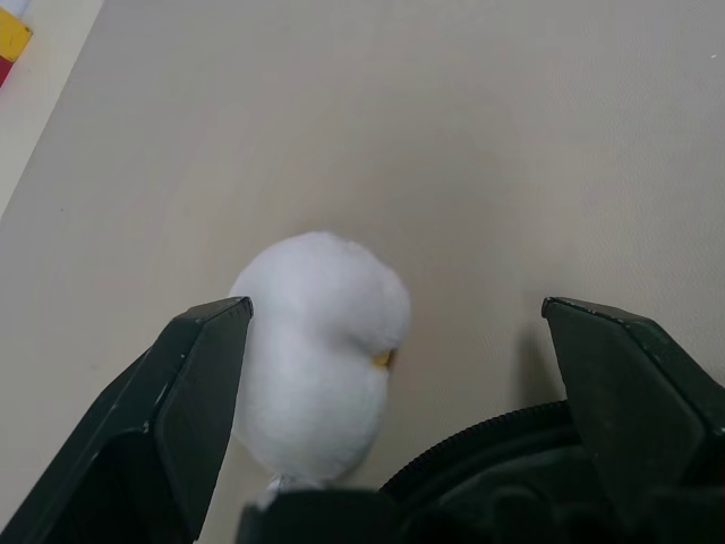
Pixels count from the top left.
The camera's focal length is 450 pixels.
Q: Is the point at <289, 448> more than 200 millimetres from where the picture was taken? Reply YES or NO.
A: NO
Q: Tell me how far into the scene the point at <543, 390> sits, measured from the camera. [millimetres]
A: 108 millimetres
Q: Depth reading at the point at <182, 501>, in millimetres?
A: 63 millimetres
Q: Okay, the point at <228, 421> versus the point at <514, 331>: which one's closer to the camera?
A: The point at <228, 421>
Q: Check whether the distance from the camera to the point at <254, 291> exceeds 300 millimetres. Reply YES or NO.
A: NO
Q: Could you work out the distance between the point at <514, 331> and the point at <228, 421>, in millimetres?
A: 74 millimetres
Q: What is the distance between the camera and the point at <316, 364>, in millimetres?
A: 97 millimetres
